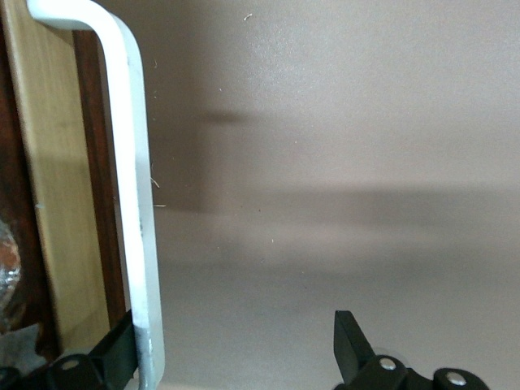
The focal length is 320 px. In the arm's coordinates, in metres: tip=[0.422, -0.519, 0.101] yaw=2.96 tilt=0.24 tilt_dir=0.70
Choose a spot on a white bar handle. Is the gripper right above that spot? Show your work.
White bar handle: pixel (134, 203)
Spot straight below the gripper: (270, 236)
Offset right in the picture ≈ -0.034 m
Offset up in the picture ≈ 0.070 m
Picture right, in the arm's axes = (cos(yaw), sin(yaw)) = (cos(2.96), sin(2.96)) = (-0.984, 0.181)
Picture up, in the arm's axes = (-sin(yaw), cos(yaw)) = (-0.181, -0.984)
Move = offset right · picture right + offset up · picture up = -0.034 · (-0.984, 0.181) + 0.070 · (-0.181, -0.984) = (0.021, -0.075) m
Goal = tip + move = (0.422, -0.519) + (0.021, -0.075) = (0.443, -0.594) m
Distance to move = √(0.021² + (-0.075)²) = 0.078 m
Lined up (within 0.02 m)? 0.078 ≥ 0.02, so no
